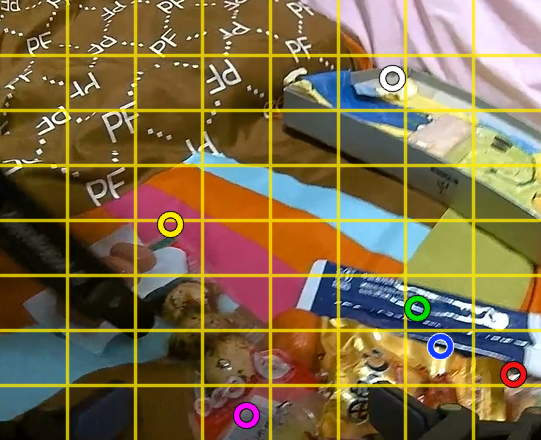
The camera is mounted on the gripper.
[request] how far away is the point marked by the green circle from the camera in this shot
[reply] Approximately 206 millimeters
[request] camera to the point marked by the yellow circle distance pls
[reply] Approximately 262 millimeters
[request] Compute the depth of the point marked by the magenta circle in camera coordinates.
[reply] Approximately 149 millimeters
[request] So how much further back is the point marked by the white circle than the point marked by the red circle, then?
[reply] Approximately 305 millimeters
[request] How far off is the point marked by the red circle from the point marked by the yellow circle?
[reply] Approximately 230 millimeters
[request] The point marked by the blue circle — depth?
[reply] Approximately 187 millimeters
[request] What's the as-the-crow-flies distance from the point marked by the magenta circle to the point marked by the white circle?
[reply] Approximately 451 millimeters
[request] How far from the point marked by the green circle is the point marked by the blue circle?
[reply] Approximately 27 millimeters
